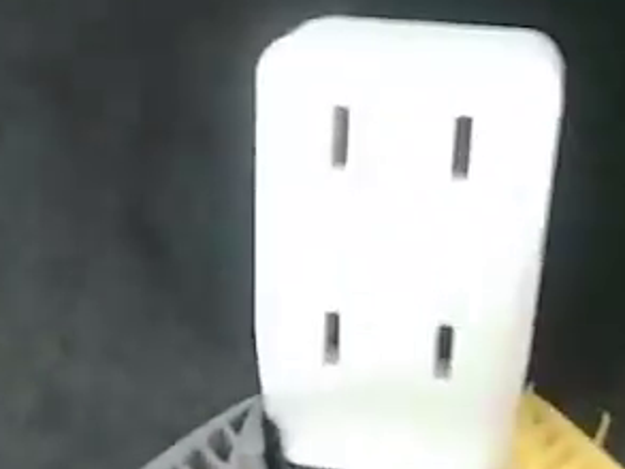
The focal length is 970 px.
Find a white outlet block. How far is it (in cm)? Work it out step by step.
Pixel: (406, 133)
Edges: (256, 255), (539, 274)
Size in pixels = √((539 − 256)² + (274 − 255)²) = 284 px
True size ≈ 3.1 cm
Distance from the camera = focal length × true size ÷ size in pixels = 970 × 3.1 ÷ 284 = 10.6 cm
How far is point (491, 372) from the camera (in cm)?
10.9
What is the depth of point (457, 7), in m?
0.124
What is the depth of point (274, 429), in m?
0.120
